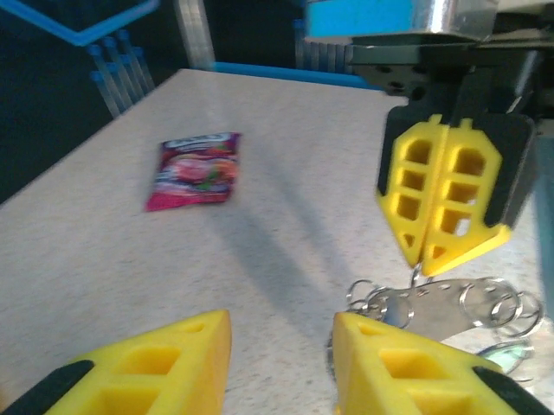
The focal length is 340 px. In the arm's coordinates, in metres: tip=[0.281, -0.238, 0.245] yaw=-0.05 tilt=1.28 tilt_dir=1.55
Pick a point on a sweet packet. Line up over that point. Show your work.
Sweet packet: at (199, 166)
Spot straight below the gripper: below the picture
Gap right in the picture ≈ -0.137 m
Gap up in the picture ≈ 0.346 m
Picture right, in the arm's axes = (cos(yaw), sin(yaw)) = (cos(-0.05), sin(-0.05)) = (0.999, -0.050)
Picture up, in the arm's axes = (-sin(yaw), cos(yaw)) = (0.050, 0.999)
Move = gap right * picture right + gap up * picture up = -0.137 * (0.999, -0.050) + 0.346 * (0.050, 0.999) = (-0.120, 0.353) m
New position = tip + move = (0.281, -0.238) + (-0.120, 0.353) = (0.161, 0.115) m
Length of the move = sqrt((-0.120)^2 + 0.353^2) = 0.373 m
Already lined up (within 0.02 m)? 0.373 >= 0.02, so no
